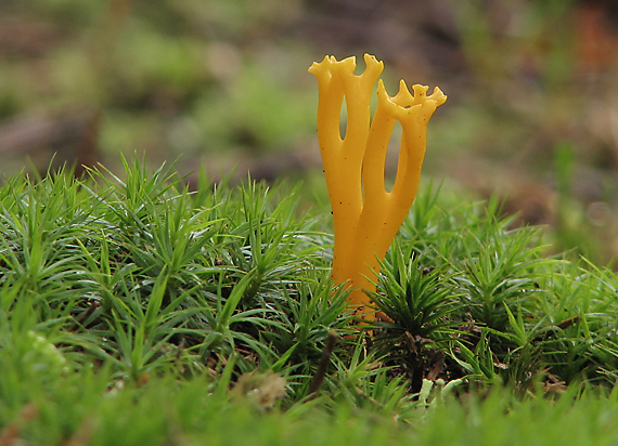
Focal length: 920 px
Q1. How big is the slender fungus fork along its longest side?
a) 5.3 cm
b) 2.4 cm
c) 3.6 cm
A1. a) 5.3 cm

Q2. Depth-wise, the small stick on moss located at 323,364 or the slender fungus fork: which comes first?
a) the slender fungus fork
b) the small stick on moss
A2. b) the small stick on moss

